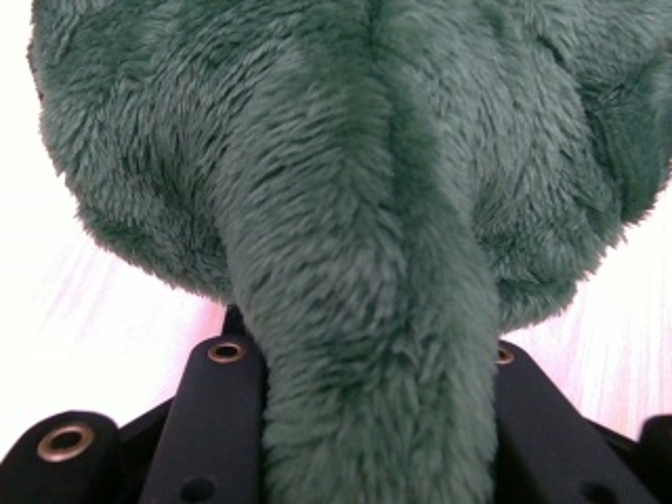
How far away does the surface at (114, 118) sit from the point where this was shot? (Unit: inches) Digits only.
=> 3.0
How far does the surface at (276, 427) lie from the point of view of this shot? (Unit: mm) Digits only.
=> 64
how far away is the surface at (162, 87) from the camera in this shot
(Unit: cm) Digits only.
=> 7.5
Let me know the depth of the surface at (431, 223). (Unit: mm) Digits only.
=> 69
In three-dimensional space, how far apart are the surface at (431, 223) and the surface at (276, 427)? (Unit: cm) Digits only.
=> 3.7
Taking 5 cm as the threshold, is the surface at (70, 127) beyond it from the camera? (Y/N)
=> Y
